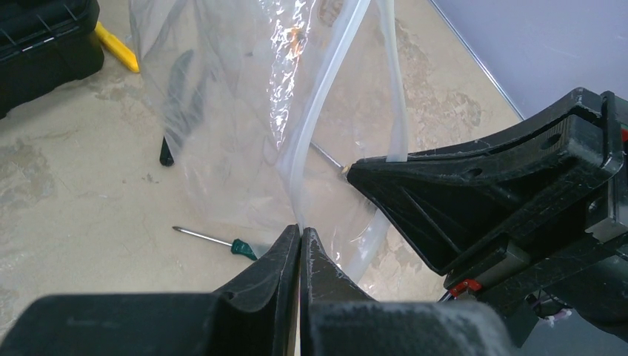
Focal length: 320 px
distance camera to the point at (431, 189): 0.167 meters.
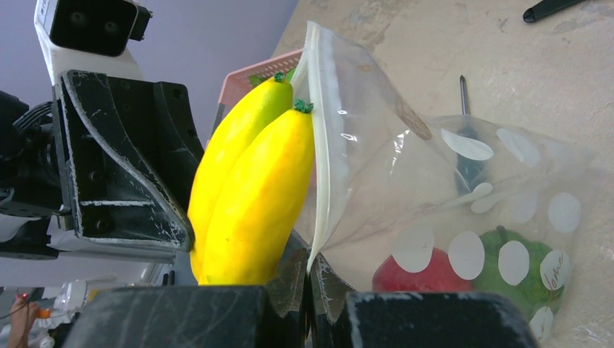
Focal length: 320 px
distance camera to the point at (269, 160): 0.118 meters.
